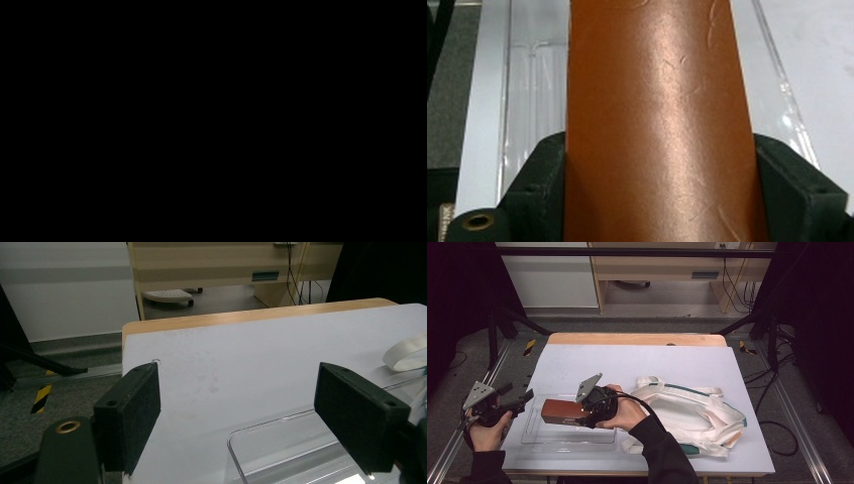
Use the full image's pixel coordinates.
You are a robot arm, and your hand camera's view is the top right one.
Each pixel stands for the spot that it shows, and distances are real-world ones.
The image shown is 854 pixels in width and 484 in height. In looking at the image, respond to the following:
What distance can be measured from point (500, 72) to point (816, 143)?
250mm

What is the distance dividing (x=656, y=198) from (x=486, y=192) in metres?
0.18

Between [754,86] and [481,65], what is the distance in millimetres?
220

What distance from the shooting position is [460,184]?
0.23m

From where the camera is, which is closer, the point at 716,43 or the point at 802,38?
the point at 716,43

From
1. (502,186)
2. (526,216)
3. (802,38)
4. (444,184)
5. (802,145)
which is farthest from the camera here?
(444,184)

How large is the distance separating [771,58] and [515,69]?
0.22 meters

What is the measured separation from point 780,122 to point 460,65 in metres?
0.99

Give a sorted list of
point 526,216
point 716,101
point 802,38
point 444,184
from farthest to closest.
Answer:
point 444,184
point 802,38
point 716,101
point 526,216

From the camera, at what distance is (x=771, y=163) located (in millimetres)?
84

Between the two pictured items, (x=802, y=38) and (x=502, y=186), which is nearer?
(x=502, y=186)

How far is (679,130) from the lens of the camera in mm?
91

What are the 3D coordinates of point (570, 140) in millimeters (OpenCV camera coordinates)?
(-18, 5, 89)

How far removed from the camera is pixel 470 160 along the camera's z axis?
9.36 inches

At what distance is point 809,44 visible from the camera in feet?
1.07

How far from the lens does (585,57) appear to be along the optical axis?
0.319ft

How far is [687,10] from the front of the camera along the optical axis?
108mm

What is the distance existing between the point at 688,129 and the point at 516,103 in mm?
201

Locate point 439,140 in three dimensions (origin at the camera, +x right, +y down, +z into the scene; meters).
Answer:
(-0.522, 0.051, 0.891)

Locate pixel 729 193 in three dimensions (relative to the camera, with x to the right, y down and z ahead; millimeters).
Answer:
(22, 18, 86)

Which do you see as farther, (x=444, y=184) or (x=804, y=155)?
(x=444, y=184)

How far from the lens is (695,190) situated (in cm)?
8.6

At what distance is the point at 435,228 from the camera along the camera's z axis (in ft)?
0.96
